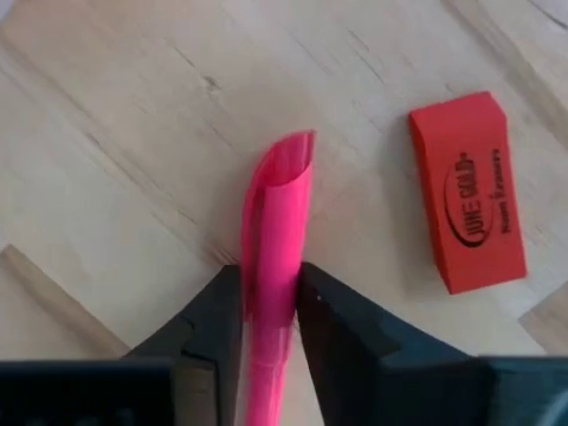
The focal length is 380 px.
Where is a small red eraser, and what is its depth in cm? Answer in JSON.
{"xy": [459, 128], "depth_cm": 8.1}
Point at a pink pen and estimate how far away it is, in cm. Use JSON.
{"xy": [275, 211], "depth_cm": 8.3}
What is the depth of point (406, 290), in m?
0.10
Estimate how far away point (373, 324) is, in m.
0.07
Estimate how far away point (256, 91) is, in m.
0.09
